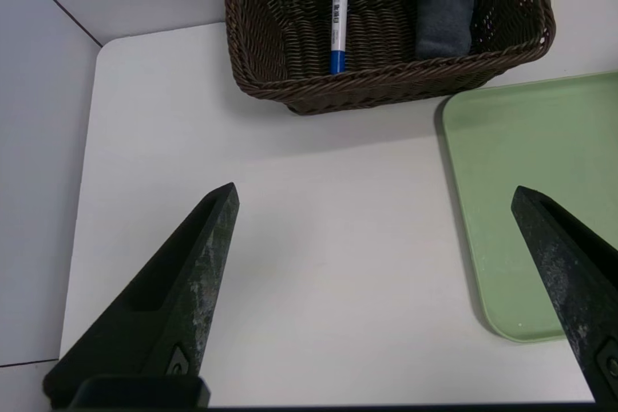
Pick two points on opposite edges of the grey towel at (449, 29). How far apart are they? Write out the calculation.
Real span ≈ 5.5 cm
Endpoints: (416, 29), (469, 29)
Span in the image = 469 − 416 = 53 px
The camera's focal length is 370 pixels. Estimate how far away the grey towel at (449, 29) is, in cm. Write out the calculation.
Depth = focal length × real span ÷ span in the image = 370 × 5.5 ÷ 53 = 38.4 cm
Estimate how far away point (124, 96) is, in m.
0.47
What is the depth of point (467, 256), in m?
0.37
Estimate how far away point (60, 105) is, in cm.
42.8
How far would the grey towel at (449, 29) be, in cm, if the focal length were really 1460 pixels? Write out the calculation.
Depth = focal length × real span ÷ span in the image = 1460 × 5.5 ÷ 53 = 151.5 cm
